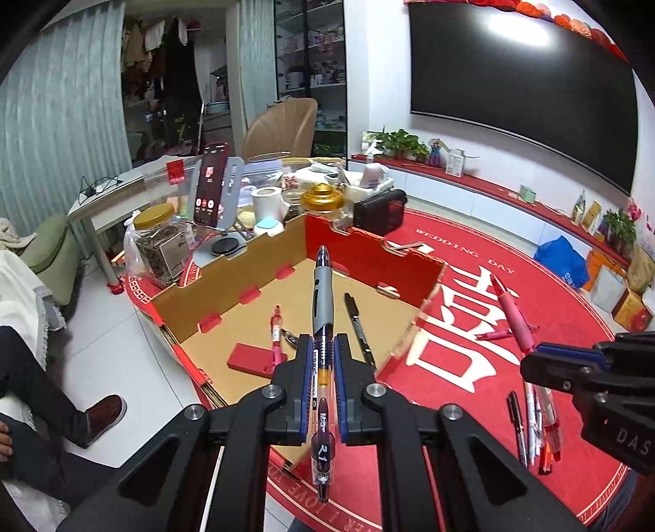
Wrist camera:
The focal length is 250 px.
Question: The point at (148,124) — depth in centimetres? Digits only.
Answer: 258.6

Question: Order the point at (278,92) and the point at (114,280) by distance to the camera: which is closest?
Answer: point at (114,280)

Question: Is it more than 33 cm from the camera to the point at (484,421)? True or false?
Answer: false

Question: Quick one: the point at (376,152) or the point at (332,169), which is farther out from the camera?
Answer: point at (376,152)

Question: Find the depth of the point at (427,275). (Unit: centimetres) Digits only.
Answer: 31.9

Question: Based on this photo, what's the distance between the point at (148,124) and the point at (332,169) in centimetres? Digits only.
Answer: 393.9

